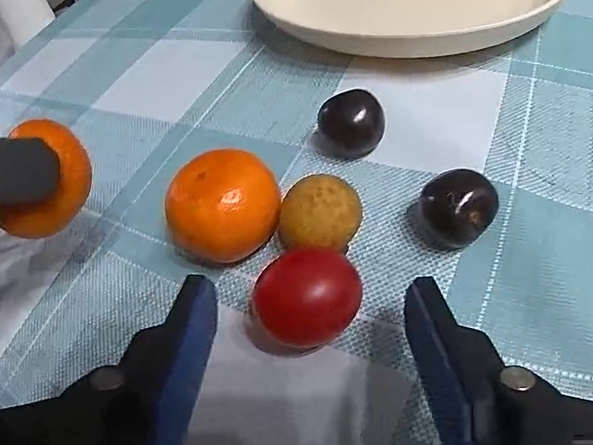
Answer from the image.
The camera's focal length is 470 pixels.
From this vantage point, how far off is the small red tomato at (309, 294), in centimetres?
12.4 centimetres.

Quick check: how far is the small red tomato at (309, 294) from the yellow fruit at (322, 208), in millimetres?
30 millimetres.

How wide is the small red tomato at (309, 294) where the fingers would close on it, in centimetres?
3.0 centimetres.

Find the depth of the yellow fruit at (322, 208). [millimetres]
143 millimetres.

